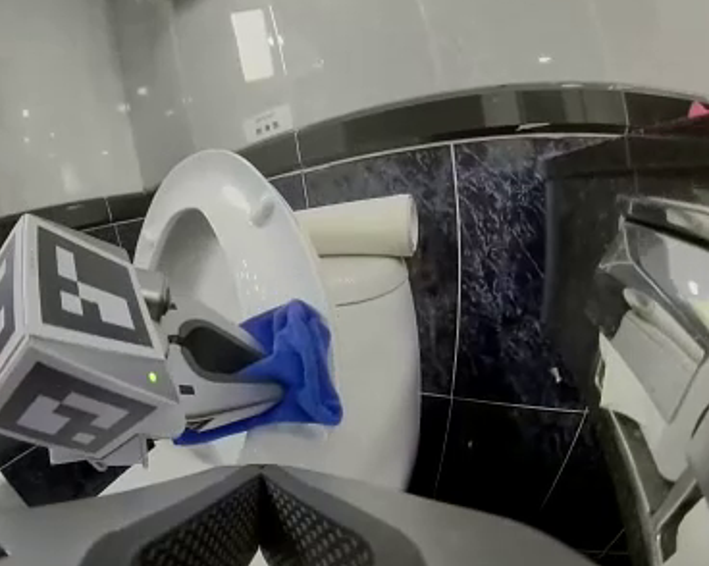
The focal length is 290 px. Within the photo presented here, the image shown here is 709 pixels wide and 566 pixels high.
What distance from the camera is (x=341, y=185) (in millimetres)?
461

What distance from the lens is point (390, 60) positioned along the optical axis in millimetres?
383

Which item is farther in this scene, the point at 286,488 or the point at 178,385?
the point at 178,385

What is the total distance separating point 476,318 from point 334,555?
1.441 feet

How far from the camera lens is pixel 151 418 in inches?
3.50

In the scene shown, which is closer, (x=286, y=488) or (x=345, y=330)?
(x=286, y=488)

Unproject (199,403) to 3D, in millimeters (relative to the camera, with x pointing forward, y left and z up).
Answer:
(137, 84, -68)

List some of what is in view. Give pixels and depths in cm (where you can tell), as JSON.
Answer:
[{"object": "ring", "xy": [224, 231]}, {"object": "cloth", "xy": [295, 362], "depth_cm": 20.3}]

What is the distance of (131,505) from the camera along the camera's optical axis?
0.048 m

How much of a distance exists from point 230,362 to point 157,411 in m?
0.123

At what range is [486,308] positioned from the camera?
1.464ft

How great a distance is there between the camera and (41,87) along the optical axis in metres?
0.336

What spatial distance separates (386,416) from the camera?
13.61 inches

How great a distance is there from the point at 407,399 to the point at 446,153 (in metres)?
0.345

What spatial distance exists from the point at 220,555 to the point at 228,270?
0.951 ft

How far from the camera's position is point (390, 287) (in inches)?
14.80

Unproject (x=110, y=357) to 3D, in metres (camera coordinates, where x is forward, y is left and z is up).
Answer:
(0.074, 0.082, -0.024)

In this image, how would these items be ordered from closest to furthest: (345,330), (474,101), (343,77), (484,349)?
(345,330)
(474,101)
(343,77)
(484,349)
